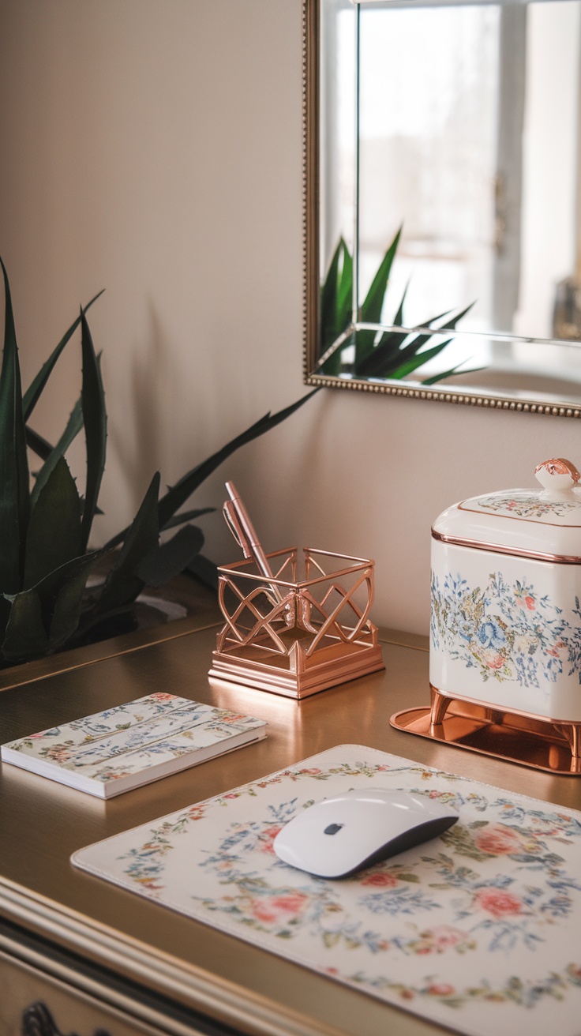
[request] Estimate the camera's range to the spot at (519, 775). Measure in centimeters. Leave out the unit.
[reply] 104.1
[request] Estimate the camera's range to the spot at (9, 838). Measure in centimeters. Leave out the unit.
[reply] 97.0
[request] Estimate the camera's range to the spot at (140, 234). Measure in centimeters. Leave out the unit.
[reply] 144.9
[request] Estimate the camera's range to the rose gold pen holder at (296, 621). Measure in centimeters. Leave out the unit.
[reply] 127.7
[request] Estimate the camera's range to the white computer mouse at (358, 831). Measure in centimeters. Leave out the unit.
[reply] 92.4
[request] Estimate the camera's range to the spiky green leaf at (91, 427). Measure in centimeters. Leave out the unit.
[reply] 132.4
